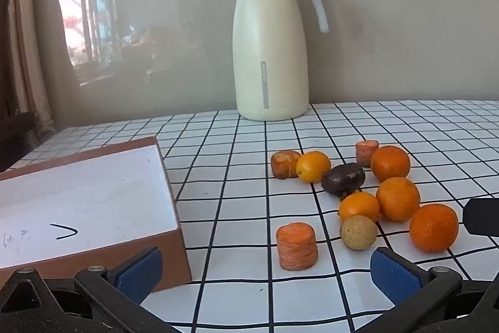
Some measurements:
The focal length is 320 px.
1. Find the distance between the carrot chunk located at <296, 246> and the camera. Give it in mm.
214 mm.
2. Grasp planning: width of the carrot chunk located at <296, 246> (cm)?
2.8 cm.
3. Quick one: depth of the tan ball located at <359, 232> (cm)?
22.4 cm.
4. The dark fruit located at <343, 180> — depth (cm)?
28.9 cm.
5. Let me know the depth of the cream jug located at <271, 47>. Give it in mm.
495 mm.
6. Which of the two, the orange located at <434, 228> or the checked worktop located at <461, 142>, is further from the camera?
The checked worktop.
